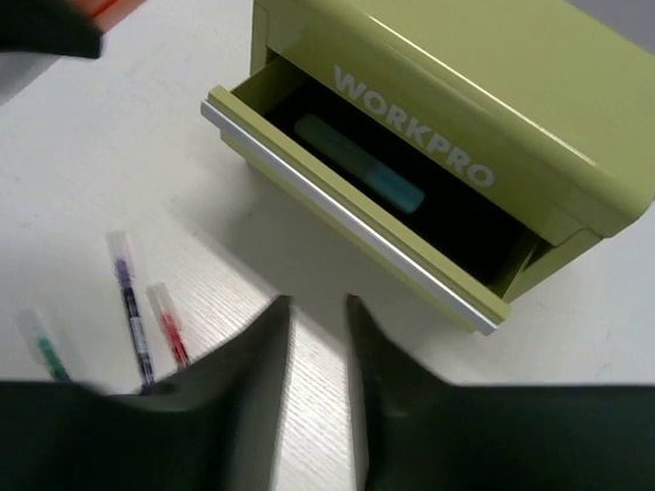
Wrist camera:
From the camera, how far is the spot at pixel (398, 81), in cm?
Looks like 28.9 centimeters.

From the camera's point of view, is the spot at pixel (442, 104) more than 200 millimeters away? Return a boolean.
true

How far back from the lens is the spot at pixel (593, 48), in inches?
It's about 12.0 inches away.

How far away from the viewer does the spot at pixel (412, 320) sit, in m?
The spot at pixel (412, 320) sits about 0.419 meters away.

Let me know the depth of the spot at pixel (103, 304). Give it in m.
I'd say 0.375 meters.

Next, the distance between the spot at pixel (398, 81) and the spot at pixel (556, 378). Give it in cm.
Looks like 30.9 centimeters.

